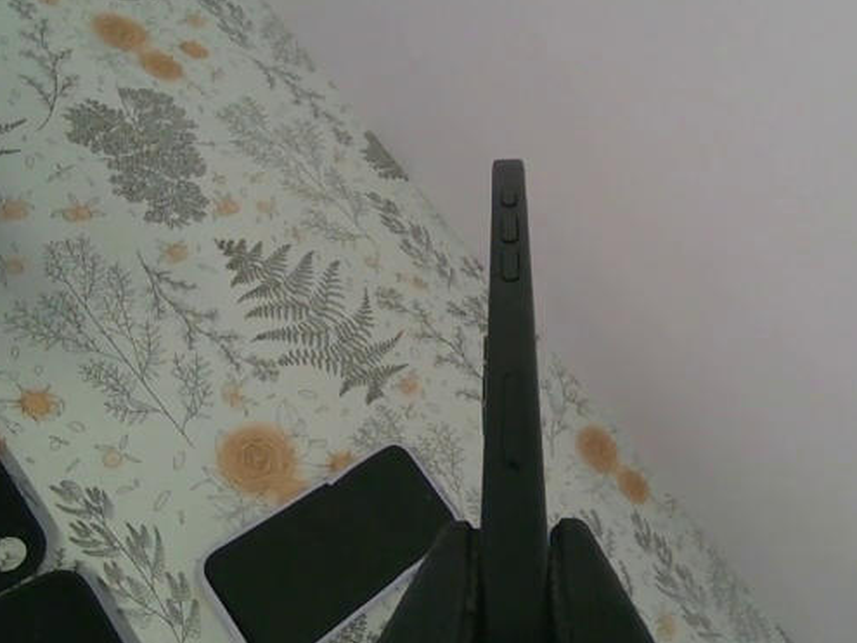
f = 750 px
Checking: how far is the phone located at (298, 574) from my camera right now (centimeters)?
40.4cm

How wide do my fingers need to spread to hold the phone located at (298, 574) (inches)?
2.8in

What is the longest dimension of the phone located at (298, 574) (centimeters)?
14.4cm

